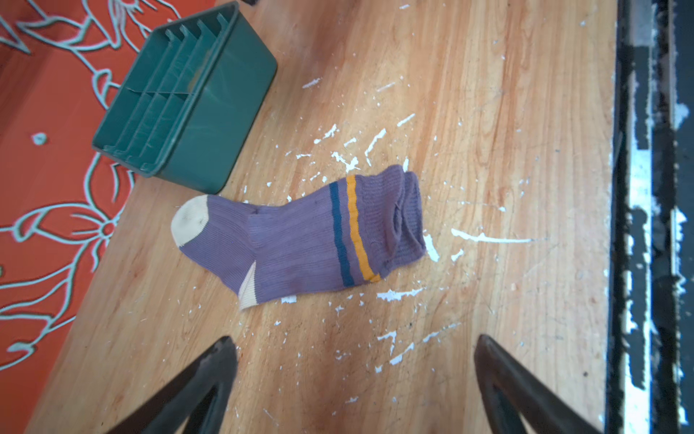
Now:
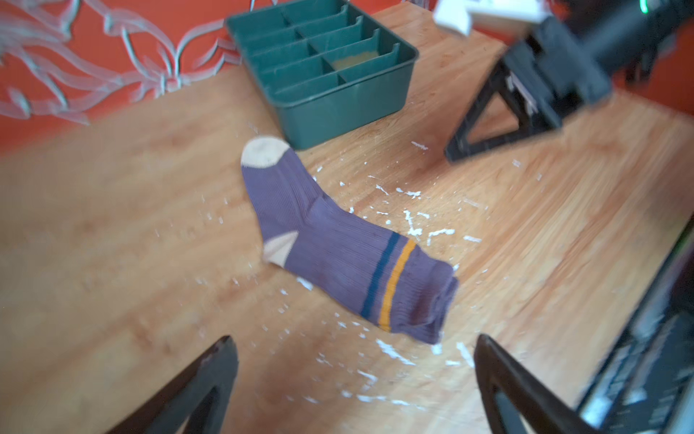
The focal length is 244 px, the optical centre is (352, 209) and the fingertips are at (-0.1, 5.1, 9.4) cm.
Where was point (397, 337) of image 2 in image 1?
[392, 276]
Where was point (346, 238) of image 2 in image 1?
[296, 229]
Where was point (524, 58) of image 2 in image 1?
out of view
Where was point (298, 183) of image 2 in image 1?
[233, 219]
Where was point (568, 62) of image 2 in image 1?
out of view
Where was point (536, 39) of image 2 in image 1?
out of view
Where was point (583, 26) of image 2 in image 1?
out of view
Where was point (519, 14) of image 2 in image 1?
out of view
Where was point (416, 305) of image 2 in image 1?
[384, 233]
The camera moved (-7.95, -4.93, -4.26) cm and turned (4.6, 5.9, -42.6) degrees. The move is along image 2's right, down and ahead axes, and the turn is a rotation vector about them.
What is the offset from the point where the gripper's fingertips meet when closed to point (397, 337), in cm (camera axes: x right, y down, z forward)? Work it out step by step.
Match in image 1: (392, 276)
Lens distortion: small
With the camera's turn undone = (392, 276) rotated by (-4.6, -5.9, 42.6) degrees = (305, 297)
Shift in x = 305 - 397 = -92 px
Pixels from centre = 305 - 352 = -47 px
Depth = (focal length * move right - pixels from centre * move ahead) / shift = (244 * (-7.95) - (-47) * (-4.26)) / (-92) = (-1939.8 - 200.22) / (-92) = -2140.02 / (-92) = 23.3 cm
Right of the camera: about 4.4 cm
Down from the camera: about 11.4 cm
Offset = (right, down, depth) - fingertips = (4.4, 11.4, 23.3) - (-0.1, 5.1, 9.4) = (4.5, 6.3, 13.9) cm
Would closing now pinch that exact spot? no
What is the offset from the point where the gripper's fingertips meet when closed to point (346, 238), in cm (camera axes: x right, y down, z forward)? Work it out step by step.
Match in image 1: (296, 229)
Lens distortion: small
With the camera's turn undone = (296, 229) rotated by (-4.6, -5.9, 42.6) degrees = (265, 194)
Shift in x = 265 - 346 = -81 px
Pixels from centre = 265 - 352 = -87 px
Depth = (focal length * move right - pixels from centre * move ahead) / shift = (244 * (-7.95) - (-87) * (-4.26)) / (-81) = (-1939.8 - 370.62) / (-81) = -2310.42 / (-81) = 28.5 cm
Right of the camera: about -0.7 cm
Down from the camera: about 3.2 cm
Offset = (right, down, depth) - fingertips = (-0.7, 3.2, 28.5) - (-0.1, 5.1, 9.4) = (-0.6, -1.9, 19.1) cm
Would closing now pinch that exact spot? no
